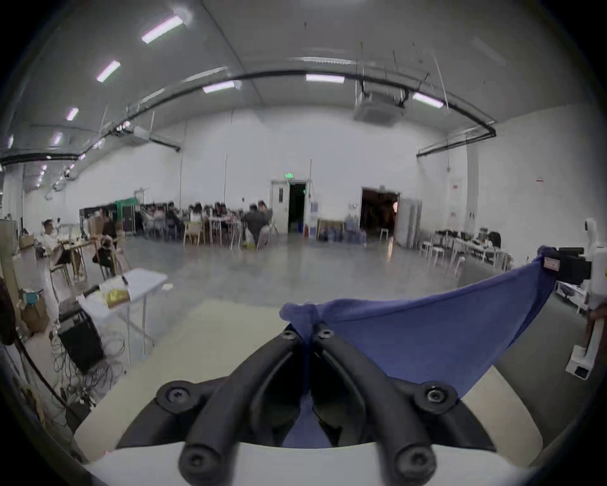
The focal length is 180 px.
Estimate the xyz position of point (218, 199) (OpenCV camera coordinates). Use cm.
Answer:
(-349.6, -181.0, 673.3)

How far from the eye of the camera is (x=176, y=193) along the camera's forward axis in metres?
6.676

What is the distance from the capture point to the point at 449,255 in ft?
17.239

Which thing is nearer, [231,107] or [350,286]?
[350,286]

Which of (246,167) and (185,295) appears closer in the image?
(185,295)

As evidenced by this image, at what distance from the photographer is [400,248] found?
19.253 feet

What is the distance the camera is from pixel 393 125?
3.221 meters

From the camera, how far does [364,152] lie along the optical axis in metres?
6.121

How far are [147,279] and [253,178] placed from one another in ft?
20.768

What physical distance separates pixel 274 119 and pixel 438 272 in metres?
7.593

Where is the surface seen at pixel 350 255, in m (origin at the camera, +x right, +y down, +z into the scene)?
(1.251, 0.331, 4.748)

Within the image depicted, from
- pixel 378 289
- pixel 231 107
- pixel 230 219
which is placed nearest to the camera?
pixel 378 289

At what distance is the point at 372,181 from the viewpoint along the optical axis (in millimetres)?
6355

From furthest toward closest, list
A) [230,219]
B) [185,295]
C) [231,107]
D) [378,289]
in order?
[231,107] > [230,219] > [378,289] > [185,295]

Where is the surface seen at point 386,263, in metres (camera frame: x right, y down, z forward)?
(2.123, 0.500, 4.280)

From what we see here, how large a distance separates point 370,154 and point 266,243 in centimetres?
509.9

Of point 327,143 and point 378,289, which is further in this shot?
point 327,143

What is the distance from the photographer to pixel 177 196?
6.702 m

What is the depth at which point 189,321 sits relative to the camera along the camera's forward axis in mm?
952

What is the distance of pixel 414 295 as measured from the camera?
2.615 meters

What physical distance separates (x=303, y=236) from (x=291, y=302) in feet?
15.344

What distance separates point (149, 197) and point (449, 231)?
12.557 metres

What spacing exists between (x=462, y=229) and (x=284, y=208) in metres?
7.197
